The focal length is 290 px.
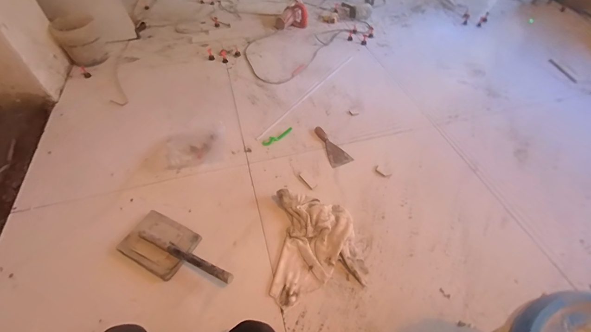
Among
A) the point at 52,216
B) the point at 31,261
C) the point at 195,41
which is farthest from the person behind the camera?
the point at 195,41

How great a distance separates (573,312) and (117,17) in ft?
6.492

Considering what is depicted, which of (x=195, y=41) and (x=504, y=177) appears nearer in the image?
(x=504, y=177)

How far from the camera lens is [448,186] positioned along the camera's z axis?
3.167 ft

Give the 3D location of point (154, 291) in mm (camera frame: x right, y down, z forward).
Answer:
(-378, 337, 773)

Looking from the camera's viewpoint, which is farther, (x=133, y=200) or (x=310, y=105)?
(x=310, y=105)

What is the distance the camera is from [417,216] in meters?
0.915

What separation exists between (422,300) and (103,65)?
5.521ft

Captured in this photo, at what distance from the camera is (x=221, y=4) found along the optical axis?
73.25 inches

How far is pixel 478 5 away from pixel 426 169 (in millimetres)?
1434

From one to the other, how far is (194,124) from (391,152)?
779mm

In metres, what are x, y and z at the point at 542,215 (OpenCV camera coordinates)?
(0.771, 0.155, 0.895)

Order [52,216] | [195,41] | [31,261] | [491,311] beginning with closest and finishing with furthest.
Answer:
1. [491,311]
2. [31,261]
3. [52,216]
4. [195,41]

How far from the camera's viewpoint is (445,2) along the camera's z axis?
1.835 meters

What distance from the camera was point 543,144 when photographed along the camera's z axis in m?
1.069

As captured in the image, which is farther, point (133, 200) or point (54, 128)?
point (54, 128)

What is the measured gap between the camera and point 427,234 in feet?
2.868

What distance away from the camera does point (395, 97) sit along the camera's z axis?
4.172 feet

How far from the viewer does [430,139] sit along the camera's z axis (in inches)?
42.82

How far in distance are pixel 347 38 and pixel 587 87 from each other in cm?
109.3

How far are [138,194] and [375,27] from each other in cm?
149.1

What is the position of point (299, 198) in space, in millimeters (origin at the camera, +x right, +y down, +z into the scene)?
(13, 103, 920)

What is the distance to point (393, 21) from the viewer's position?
5.524 ft
